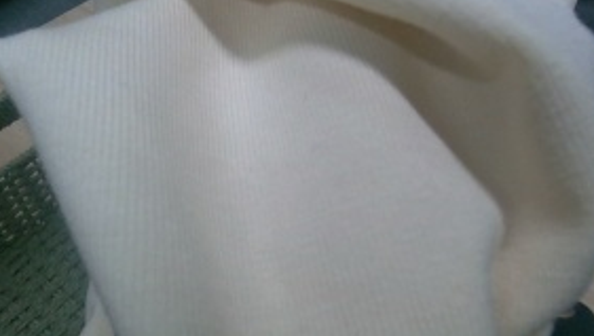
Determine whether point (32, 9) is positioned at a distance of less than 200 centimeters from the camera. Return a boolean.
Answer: true
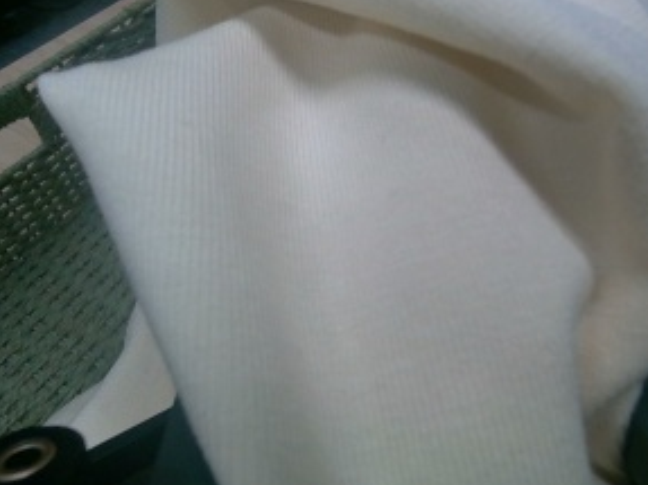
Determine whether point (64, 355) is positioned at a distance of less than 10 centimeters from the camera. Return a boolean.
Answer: false
